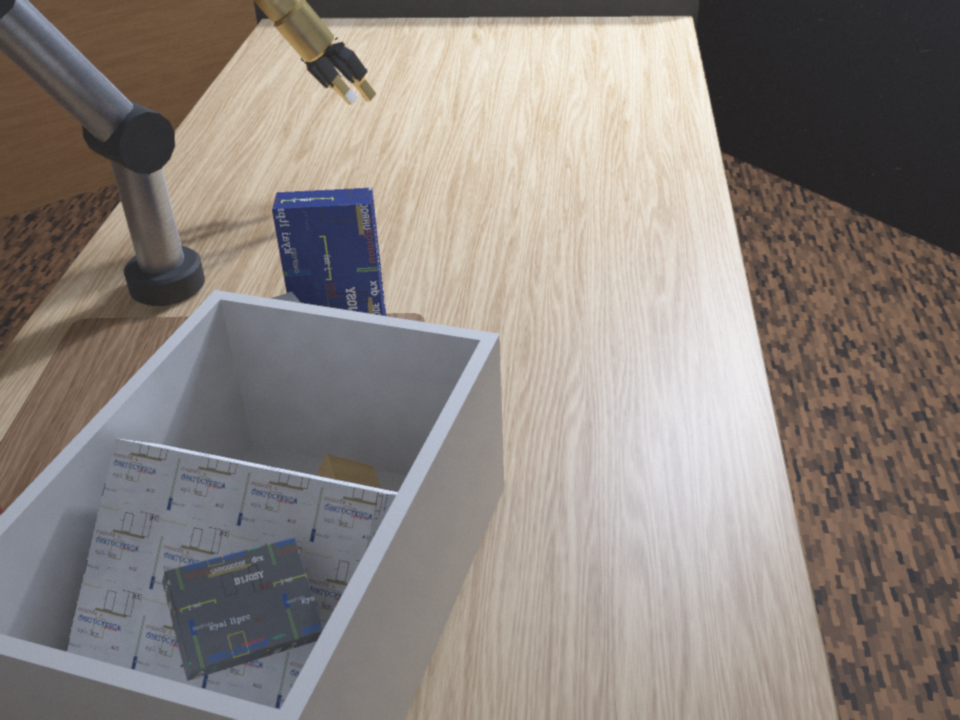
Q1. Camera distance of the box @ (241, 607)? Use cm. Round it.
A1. 66 cm

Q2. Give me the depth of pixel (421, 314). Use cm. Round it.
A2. 117 cm

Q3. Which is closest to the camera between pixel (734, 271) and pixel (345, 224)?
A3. Pixel (345, 224)

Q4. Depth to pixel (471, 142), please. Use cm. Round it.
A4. 153 cm

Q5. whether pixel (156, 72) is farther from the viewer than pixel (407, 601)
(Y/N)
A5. Y

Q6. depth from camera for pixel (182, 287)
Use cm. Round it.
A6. 120 cm

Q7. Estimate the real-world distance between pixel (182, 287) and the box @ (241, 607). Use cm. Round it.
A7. 62 cm

